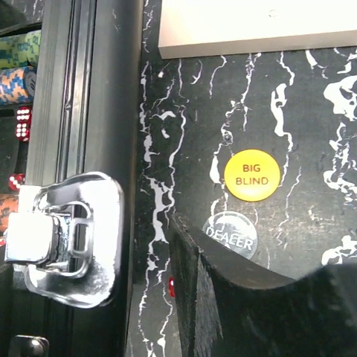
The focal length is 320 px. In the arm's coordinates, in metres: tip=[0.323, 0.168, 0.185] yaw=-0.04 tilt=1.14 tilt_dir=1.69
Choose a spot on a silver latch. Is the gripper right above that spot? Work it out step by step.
Silver latch: pixel (70, 238)
Spot straight below the gripper: (116, 219)
Offset right in the picture: about 0.008 m (as if seen from straight overhead; perspective puts the point's pixel left of the landing spot)
Offset up in the picture: about -0.013 m
Picture right, in the arm's axes = (cos(yaw), sin(yaw)) = (cos(-0.04), sin(-0.04)) = (0.999, -0.040)
Picture up, in the arm's axes = (-sin(yaw), cos(yaw)) = (0.040, 0.999)
Move = offset right * picture right + offset up * picture up = 0.008 * (0.999, -0.040) + (-0.013) * (0.040, 0.999) = (0.007, -0.013) m
Goal = tip + move = (0.323, 0.168) + (0.007, -0.013) = (0.330, 0.155) m
Distance to move = sqrt(0.007^2 + (-0.013)^2) = 0.015 m
Lined up (within 0.02 m)? 0.015 < 0.02, so yes
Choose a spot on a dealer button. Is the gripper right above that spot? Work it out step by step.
Dealer button: pixel (231, 233)
Spot straight below the gripper: (116, 219)
Offset right in the picture: about 0.046 m
Offset up in the picture: about 0.005 m (as if seen from straight overhead; perspective puts the point's pixel below the landing spot)
Picture right, in the arm's axes = (cos(yaw), sin(yaw)) = (cos(-0.04), sin(-0.04)) = (0.999, -0.040)
Picture up, in the arm's axes = (-sin(yaw), cos(yaw)) = (0.040, 0.999)
Move = offset right * picture right + offset up * picture up = 0.046 * (0.999, -0.040) + 0.005 * (0.040, 0.999) = (0.046, 0.003) m
Goal = tip + move = (0.323, 0.168) + (0.046, 0.003) = (0.369, 0.171) m
Distance to move = sqrt(0.046^2 + 0.003^2) = 0.046 m
Lined up (within 0.02 m)? 0.046 >= 0.02, so no
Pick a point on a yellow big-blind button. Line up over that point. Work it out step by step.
Yellow big-blind button: pixel (251, 176)
Spot straight below the gripper: (116, 219)
Offset right in the picture: about 0.068 m
Offset up in the picture: about 0.056 m
Picture right, in the arm's axes = (cos(yaw), sin(yaw)) = (cos(-0.04), sin(-0.04)) = (0.999, -0.040)
Picture up, in the arm's axes = (-sin(yaw), cos(yaw)) = (0.040, 0.999)
Move = offset right * picture right + offset up * picture up = 0.068 * (0.999, -0.040) + 0.056 * (0.040, 0.999) = (0.070, 0.053) m
Goal = tip + move = (0.323, 0.168) + (0.070, 0.053) = (0.393, 0.221) m
Distance to move = sqrt(0.070^2 + 0.053^2) = 0.088 m
Lined up to begin with (within 0.02 m)? 0.088 >= 0.02, so no
